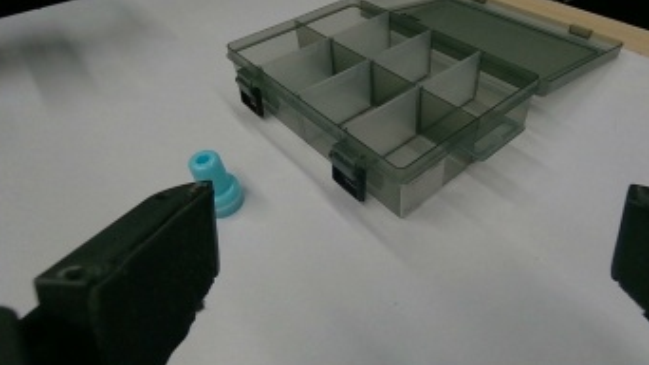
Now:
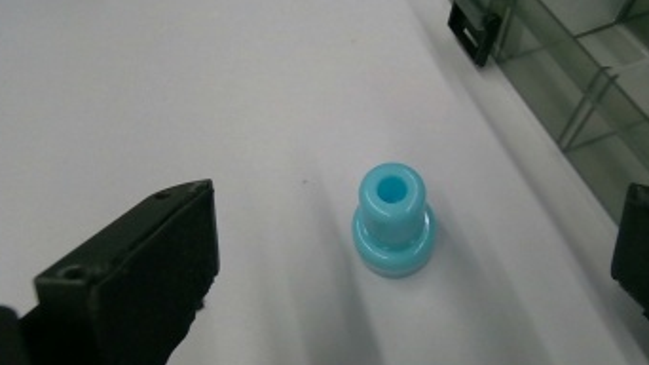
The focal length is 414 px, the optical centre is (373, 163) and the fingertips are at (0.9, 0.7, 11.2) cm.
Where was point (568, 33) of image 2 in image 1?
[290, 92]
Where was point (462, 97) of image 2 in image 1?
[255, 134]
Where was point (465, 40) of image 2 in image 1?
[252, 106]
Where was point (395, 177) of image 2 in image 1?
[204, 155]
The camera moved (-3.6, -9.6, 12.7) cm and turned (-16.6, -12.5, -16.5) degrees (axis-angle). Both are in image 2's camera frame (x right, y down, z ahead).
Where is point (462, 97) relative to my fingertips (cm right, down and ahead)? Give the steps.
Same point in image 1: (255, 134)
Lens distortion: small
Corrected for the turn = (255, 134) rotated by (16.6, 12.5, 16.5) degrees = (374, -10)
Shift in y = -10 - 97 = -107 px
Pixels from centre = -10 - 163 = -173 px
Depth = (focal length * move down - pixels from centre * move ahead) / shift = (414 * (-9.6) - (-173) * 12.7) / (-107) = (-3974.4 - (-2197.1)) / (-107) = -1777.3 / (-107) = 16.6 cm
Right of the camera = (x - centre x) * depth / focal length = (462 - 373) * 16.6 / 414 = 3.6 cm
Down from the camera = (y - centre y) * depth / focal length = (97 - 163) * 16.6 / 414 = -2.6 cm
Offset = (right, down, depth) - fingertips = (3.6, -2.6, 16.6) - (0.9, 0.7, 11.2) = (2.7, -3.3, 5.4) cm
Between the fingers? no
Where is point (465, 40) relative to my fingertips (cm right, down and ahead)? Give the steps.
Same point in image 1: (252, 106)
Lens distortion: small
Corrected for the turn = (252, 106) rotated by (16.6, 12.5, 16.5) degrees = (378, -41)
Shift in x = 378 - 465 = -87 px
Pixels from centre = 378 - 373 = 5 px
Depth = (focal length * move right - pixels from centre * move ahead) / shift = (414 * (-3.6) - 5 * 12.7) / (-87) = (-1490.4 - 63.5) / (-87) = -1553.9 / (-87) = 17.9 cm
Right of the camera = (x - centre x) * depth / focal length = (465 - 373) * 17.9 / 414 = 4.0 cm
Down from the camera = (y - centre y) * depth / focal length = (40 - 163) * 17.9 / 414 = -5.3 cm
Offset = (right, down, depth) - fingertips = (4.0, -5.3, 17.9) - (0.9, 0.7, 11.2) = (3.1, -6.0, 6.7) cm
Between the fingers? no
